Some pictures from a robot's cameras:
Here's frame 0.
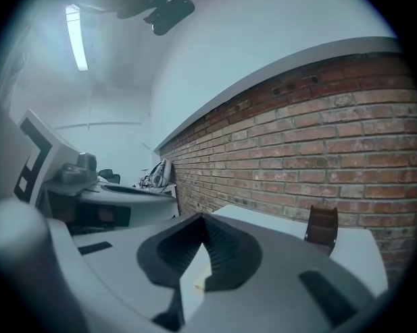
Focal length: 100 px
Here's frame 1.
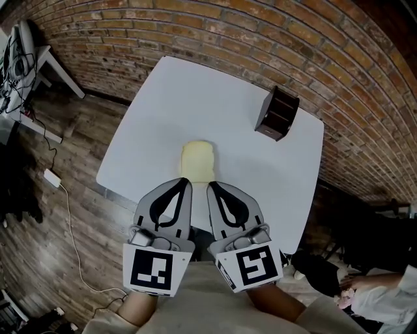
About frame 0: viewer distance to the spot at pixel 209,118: 0.77 m
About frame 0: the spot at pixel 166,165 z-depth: 1.36 m
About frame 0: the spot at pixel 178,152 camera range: 1.30 m
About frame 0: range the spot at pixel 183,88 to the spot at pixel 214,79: 0.42 m
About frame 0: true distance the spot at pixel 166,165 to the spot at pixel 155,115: 1.00 m
